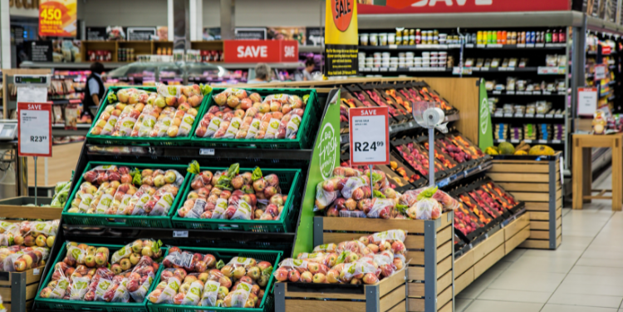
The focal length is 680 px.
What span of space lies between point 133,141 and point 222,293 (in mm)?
1134

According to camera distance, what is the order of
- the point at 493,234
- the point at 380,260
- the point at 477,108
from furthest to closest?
1. the point at 477,108
2. the point at 493,234
3. the point at 380,260

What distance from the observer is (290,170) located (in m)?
3.69

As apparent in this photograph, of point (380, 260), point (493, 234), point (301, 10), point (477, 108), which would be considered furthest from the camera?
point (301, 10)

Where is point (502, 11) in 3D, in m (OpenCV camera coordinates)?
(2.64, -2.00, 9.38)

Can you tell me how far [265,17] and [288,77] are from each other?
7.76 meters

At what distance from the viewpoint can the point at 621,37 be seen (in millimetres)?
15008

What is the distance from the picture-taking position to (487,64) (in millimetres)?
9711

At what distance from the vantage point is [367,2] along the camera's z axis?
6.17 m

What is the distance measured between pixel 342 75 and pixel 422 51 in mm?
4702

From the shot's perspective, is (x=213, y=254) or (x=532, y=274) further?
(x=532, y=274)

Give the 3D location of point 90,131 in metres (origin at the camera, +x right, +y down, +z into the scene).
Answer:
(-1.29, -0.14, 3.96)

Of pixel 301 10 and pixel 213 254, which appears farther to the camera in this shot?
pixel 301 10

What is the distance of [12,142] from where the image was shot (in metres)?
6.05

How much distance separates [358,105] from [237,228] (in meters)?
2.16

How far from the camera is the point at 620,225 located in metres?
7.73

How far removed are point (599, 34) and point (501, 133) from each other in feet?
15.7

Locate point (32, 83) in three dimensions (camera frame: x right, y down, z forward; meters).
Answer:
(-2.80, -0.73, 6.82)

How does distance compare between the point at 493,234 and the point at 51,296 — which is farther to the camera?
the point at 493,234

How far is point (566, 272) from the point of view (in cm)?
582

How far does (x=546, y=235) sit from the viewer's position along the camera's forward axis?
6.75m

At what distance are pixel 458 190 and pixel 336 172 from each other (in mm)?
2132

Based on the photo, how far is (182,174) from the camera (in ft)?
12.7
